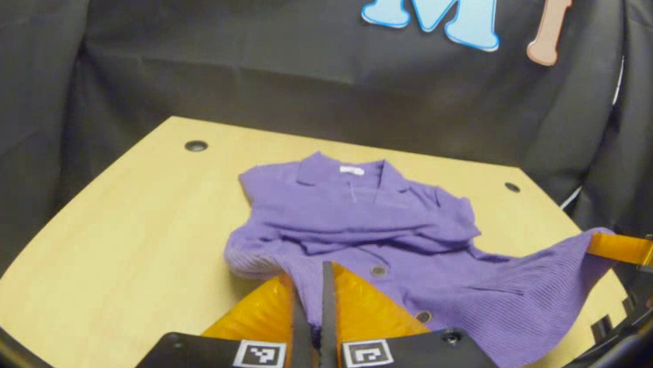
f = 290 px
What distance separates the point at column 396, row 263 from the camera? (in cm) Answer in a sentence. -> Measured from the camera, the point at column 396, row 263 is 44.6 cm away.
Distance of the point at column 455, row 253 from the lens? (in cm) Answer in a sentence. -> From the lens, the point at column 455, row 253 is about 47.7 cm away.
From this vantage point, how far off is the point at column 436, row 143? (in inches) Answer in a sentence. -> The camera sees the point at column 436, row 143 at a depth of 33.9 in.
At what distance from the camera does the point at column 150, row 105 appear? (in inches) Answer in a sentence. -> The point at column 150, row 105 has a depth from the camera of 31.2 in.
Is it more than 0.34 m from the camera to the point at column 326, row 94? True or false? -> True
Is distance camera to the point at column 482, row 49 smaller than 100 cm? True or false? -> True
